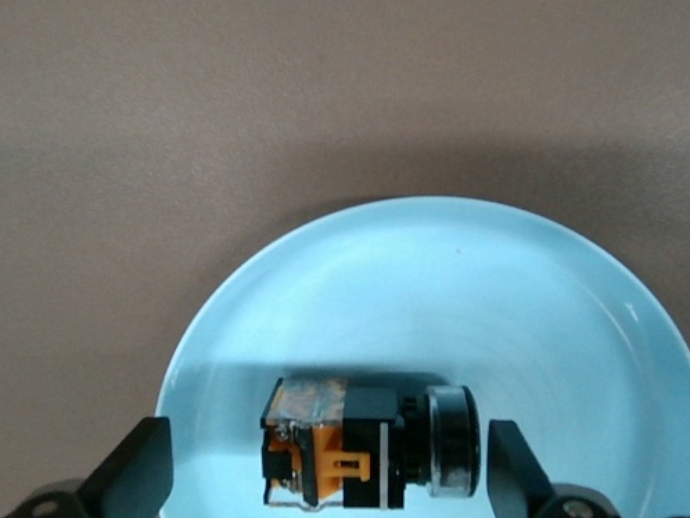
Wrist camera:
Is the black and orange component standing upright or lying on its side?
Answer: Lying on its side.
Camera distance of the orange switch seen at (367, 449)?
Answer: around 6.3 inches
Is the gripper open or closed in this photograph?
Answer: It is open.
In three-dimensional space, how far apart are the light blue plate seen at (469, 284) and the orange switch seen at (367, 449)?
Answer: around 2.4 inches
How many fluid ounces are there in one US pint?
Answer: One US pint contains 16 US fluid ounces.
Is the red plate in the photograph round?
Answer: It is round, but light blue.
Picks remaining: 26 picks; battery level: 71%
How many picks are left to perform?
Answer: 26 picks.
